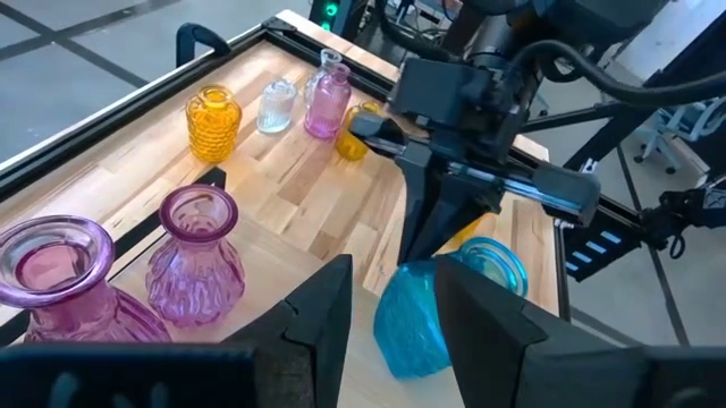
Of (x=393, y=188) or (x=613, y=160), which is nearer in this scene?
(x=393, y=188)

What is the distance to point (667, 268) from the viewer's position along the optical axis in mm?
2459

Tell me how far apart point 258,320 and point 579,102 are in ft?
14.426

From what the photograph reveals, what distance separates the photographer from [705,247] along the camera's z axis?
110.89 inches

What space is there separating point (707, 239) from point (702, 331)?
47.34 inches

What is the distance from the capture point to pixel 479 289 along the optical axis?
0.081 m

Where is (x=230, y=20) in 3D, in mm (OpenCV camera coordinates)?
(-936, -1297, 2539)

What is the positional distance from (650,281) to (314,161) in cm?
256.7

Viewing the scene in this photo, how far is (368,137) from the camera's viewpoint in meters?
0.292

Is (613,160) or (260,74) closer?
(260,74)

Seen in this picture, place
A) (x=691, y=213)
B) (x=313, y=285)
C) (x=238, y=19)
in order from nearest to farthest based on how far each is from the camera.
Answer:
(x=313, y=285) → (x=691, y=213) → (x=238, y=19)

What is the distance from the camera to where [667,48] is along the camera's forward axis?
4588mm

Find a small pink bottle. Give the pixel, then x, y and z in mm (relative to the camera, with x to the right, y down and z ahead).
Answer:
(329, 96), at (-59, -183, 611)

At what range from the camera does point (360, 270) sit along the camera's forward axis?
51.5cm

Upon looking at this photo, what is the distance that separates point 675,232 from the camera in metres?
0.796

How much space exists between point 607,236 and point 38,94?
2.178 metres

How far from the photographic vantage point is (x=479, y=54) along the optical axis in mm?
249

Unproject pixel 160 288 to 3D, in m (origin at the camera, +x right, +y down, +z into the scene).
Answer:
(-0.119, 0.047, 0.212)
